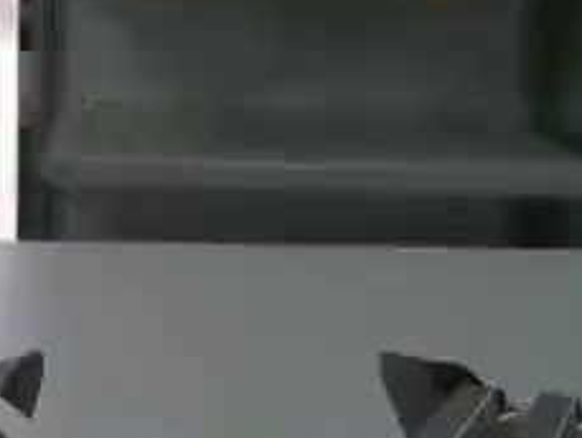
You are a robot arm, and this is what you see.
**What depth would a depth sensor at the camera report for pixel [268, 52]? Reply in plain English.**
The camera is 1.56 m from pixel [268, 52].

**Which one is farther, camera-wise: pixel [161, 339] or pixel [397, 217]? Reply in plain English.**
Pixel [397, 217] lies farther out.

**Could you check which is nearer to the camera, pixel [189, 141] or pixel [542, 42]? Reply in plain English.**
Pixel [189, 141].

